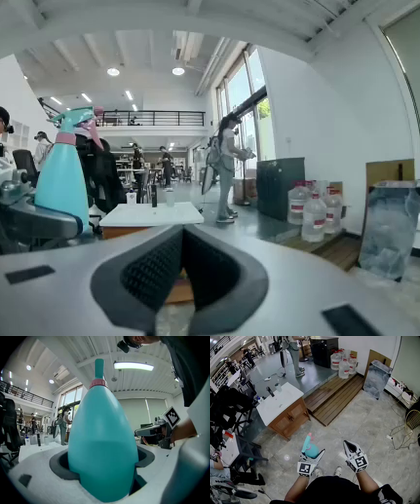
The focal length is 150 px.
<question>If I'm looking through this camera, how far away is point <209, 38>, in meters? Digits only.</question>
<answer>4.01</answer>
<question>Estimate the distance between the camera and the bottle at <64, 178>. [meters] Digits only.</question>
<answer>0.13</answer>
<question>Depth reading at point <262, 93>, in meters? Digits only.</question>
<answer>3.37</answer>
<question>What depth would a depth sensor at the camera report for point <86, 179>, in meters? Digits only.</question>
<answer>1.36</answer>
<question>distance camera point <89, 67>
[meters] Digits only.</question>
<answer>4.46</answer>
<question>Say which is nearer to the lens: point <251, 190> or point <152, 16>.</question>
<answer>point <152, 16></answer>
